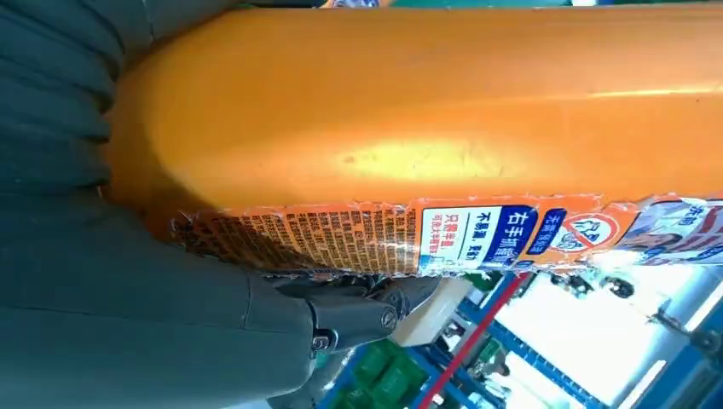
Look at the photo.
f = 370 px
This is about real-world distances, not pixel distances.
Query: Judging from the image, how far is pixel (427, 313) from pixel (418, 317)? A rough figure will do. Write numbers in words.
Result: one inch
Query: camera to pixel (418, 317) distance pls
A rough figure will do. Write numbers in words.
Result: thirty-two inches
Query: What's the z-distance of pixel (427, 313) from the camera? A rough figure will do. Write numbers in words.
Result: thirty-two inches
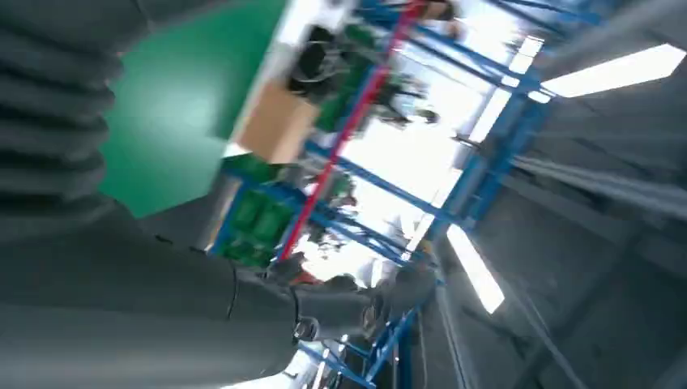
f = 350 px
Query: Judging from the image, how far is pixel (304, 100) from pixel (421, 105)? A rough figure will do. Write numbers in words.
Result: ninety-one inches
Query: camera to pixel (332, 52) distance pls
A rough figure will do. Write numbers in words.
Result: thirty-nine inches
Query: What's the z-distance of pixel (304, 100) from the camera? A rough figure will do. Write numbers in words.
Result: thirty-nine inches
